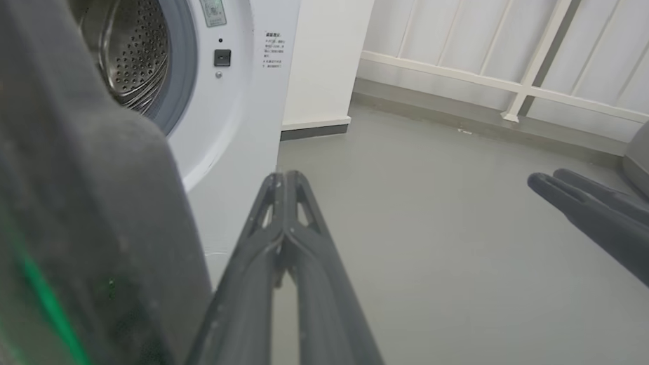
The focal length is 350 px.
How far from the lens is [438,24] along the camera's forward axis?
1529 mm

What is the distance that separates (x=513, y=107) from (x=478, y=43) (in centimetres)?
32.5

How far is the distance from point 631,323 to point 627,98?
3.366 ft

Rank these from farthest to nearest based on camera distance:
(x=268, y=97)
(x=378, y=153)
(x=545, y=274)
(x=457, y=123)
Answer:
(x=457, y=123) > (x=378, y=153) > (x=545, y=274) > (x=268, y=97)

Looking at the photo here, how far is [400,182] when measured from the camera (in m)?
1.18

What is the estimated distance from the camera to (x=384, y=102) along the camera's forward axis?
5.631 ft

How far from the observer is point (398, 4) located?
153.7 cm

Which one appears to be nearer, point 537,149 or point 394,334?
point 394,334

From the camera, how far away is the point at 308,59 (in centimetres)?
116.1

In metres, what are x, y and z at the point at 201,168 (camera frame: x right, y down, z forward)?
(-0.185, -0.021, 0.500)

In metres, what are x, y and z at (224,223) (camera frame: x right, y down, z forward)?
(-0.172, 0.070, 0.579)

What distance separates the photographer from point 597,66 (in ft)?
4.65

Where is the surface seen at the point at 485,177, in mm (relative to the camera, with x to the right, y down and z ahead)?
(583, -21, 1319)

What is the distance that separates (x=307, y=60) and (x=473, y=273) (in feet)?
2.67

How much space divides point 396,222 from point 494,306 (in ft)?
1.01

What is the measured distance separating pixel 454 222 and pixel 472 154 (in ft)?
1.69

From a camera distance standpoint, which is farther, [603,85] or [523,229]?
[603,85]

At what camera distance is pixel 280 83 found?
0.48m

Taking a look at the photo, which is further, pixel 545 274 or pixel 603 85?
pixel 603 85

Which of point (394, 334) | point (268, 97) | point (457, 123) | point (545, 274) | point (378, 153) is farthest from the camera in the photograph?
point (457, 123)

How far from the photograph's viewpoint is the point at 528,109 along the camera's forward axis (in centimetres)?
160.2

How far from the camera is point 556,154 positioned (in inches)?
62.06

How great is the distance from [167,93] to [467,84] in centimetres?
154.2
